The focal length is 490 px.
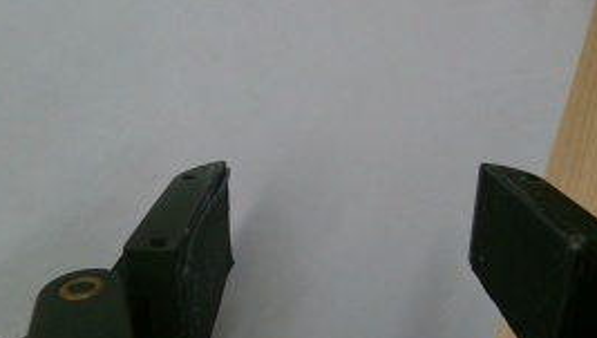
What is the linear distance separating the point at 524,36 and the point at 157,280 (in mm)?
185

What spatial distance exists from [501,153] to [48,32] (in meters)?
0.157

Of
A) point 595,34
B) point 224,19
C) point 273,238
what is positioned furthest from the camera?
point 595,34

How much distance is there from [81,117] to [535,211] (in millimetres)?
123

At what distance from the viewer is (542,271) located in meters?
0.079

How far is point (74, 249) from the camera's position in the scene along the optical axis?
13.0 centimetres

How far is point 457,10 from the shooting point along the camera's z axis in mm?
195

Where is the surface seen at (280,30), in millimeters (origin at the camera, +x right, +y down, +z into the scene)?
(-6, -48, 171)

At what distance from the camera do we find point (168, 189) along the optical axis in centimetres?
9.1

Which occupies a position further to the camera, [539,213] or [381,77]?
[381,77]

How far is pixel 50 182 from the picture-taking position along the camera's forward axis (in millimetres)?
135

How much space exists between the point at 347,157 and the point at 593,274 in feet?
0.313

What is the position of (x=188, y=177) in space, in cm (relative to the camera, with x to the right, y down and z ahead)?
(-2.2, 0.2, 9.7)

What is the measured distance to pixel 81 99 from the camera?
14.5cm

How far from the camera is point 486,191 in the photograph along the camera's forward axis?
0.330ft

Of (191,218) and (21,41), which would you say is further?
(21,41)

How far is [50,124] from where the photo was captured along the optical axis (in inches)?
5.52

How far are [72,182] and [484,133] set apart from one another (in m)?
0.138

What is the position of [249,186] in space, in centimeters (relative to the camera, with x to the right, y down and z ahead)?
(-1.5, 0.6, 14.9)

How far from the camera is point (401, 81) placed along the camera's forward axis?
0.176 metres

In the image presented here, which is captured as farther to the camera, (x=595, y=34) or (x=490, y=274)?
(x=595, y=34)

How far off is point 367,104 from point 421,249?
53 mm

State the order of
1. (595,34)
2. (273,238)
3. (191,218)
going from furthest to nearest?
1. (595,34)
2. (273,238)
3. (191,218)
